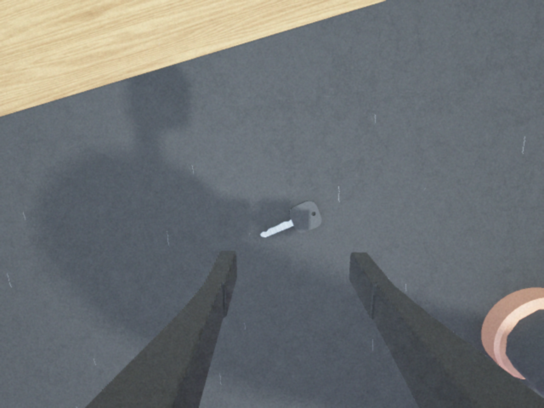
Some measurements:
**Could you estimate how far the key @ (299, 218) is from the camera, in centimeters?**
26.3 centimeters.

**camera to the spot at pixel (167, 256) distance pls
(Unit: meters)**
0.275 meters.

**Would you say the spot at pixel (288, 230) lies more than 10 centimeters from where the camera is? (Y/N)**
Y.

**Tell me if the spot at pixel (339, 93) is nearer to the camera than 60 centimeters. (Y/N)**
Y.

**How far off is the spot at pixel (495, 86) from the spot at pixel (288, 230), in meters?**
0.209 meters.

